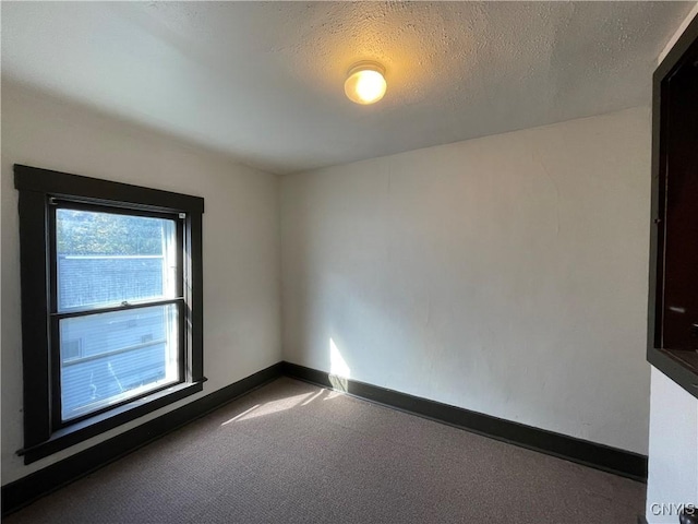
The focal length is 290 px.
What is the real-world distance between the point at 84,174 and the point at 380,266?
226 cm

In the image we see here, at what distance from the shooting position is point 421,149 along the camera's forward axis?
251cm

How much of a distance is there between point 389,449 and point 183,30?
2674 millimetres

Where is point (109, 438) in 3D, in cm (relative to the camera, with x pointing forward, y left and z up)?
(199, 164, -121)

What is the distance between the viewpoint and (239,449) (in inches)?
83.7

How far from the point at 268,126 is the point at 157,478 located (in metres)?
2.42

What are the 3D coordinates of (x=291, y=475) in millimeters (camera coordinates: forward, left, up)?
(1874, 369, -1375)

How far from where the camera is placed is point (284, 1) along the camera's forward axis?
104cm

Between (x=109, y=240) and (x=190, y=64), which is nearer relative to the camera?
(x=190, y=64)

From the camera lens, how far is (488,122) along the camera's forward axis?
2.01 meters

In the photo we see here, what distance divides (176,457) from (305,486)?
3.21 ft

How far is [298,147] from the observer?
248 cm

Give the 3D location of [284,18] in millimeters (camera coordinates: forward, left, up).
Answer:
(1115, 249, 936)

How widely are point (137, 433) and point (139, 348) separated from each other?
0.61 metres

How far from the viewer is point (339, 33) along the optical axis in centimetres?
119

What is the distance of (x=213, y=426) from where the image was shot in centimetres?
242

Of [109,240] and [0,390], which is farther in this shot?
[109,240]

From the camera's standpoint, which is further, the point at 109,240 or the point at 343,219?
the point at 343,219

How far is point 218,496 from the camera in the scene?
1.71m

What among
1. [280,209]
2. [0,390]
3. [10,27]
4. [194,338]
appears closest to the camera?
[10,27]

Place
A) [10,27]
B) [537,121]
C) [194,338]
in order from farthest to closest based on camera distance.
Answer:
1. [194,338]
2. [537,121]
3. [10,27]

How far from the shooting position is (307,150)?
2.53m

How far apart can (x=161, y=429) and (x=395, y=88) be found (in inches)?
115
